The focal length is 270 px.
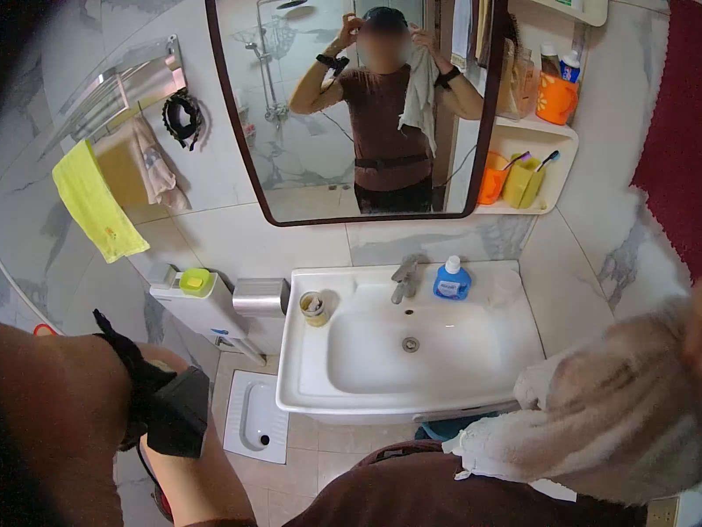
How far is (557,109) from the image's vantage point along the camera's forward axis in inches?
13.42

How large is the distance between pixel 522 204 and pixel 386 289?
1.652ft

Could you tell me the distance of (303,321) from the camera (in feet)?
2.762

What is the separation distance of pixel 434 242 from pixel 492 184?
0.310 m

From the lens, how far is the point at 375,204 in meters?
1.127

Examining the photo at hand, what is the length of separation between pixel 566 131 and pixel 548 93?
0.318 ft

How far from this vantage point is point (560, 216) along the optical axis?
539 mm

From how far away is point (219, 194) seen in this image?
0.693 metres

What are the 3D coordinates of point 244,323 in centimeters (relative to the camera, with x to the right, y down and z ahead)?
(-48.2, 26.6, 113.3)

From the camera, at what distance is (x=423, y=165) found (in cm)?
92.6

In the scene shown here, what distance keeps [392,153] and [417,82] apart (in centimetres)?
28.3

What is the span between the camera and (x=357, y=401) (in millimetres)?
699

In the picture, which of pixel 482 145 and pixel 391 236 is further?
pixel 391 236

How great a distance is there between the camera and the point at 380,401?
70.5 centimetres

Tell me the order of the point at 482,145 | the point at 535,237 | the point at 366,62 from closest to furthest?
the point at 482,145 < the point at 535,237 < the point at 366,62

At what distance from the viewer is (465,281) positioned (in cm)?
77.8

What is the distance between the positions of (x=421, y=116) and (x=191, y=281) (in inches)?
38.66

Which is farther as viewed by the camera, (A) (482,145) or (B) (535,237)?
(B) (535,237)

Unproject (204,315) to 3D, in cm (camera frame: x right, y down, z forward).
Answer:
(-62.6, 21.7, 101.0)

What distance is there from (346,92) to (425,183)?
475 mm

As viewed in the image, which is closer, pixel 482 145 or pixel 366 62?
pixel 482 145

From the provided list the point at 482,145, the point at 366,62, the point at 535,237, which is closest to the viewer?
the point at 482,145

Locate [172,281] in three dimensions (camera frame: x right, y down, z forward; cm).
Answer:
(-71.3, 6.9, 90.1)
